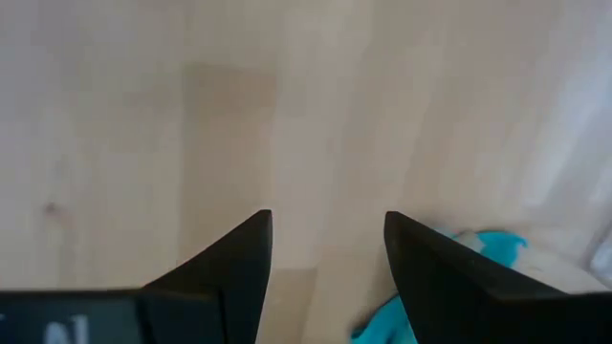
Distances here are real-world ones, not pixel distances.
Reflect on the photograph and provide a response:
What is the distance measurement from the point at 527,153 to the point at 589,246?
0.512ft

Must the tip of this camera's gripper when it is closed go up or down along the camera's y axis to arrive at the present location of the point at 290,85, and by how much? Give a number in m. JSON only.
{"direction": "up", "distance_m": 0.065}

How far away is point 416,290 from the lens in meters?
0.08

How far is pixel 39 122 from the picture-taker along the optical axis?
0.478ft

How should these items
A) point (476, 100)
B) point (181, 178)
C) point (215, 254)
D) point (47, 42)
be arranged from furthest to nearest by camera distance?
point (476, 100)
point (181, 178)
point (47, 42)
point (215, 254)

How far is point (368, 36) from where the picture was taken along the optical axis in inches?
6.46

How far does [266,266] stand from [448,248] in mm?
50

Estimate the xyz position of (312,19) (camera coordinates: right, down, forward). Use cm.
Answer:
(0.2, -7.6, 15.4)

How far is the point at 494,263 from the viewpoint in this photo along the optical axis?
68 mm

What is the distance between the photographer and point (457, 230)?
245 millimetres

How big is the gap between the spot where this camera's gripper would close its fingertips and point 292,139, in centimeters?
8.2

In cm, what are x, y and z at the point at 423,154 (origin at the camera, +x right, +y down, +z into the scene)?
(7.6, -1.2, 20.5)

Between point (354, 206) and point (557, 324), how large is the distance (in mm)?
167

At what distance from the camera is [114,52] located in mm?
141

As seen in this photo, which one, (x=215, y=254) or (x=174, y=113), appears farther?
(x=174, y=113)

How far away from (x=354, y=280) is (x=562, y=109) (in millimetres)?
194

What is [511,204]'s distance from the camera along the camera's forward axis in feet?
0.81

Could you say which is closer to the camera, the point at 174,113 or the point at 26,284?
the point at 174,113

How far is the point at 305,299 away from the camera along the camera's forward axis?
0.24 m

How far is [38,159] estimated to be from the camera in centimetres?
15.3

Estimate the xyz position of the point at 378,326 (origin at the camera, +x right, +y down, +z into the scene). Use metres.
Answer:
(0.059, 0.128, 0.257)

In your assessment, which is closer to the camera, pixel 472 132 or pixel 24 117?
pixel 24 117

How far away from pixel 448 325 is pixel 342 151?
0.13 metres

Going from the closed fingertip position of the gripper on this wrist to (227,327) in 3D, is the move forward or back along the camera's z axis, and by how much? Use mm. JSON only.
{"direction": "back", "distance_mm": 50}

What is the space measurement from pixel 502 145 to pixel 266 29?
17.9 centimetres

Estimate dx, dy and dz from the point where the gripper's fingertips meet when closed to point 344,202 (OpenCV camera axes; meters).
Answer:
(0.014, 0.001, 0.098)

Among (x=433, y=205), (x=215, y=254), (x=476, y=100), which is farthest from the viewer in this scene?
(x=433, y=205)
